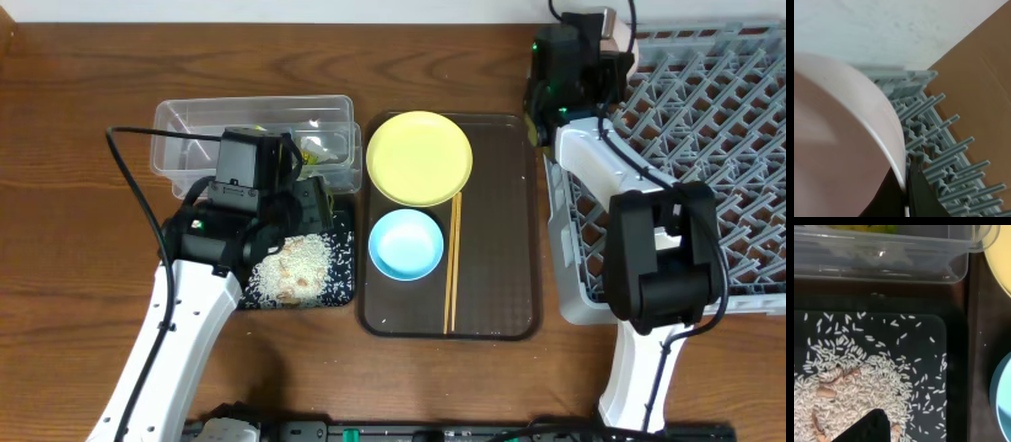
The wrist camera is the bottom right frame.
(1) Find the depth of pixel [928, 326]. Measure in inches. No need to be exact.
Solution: about 11 in
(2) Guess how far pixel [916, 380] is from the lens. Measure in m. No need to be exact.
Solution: about 0.27 m
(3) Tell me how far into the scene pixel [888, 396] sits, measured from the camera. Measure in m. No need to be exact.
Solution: about 0.27 m
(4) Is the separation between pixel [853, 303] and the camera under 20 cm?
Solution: no
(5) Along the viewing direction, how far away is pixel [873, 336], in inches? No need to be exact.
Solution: about 11 in
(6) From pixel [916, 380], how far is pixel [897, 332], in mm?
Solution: about 49 mm
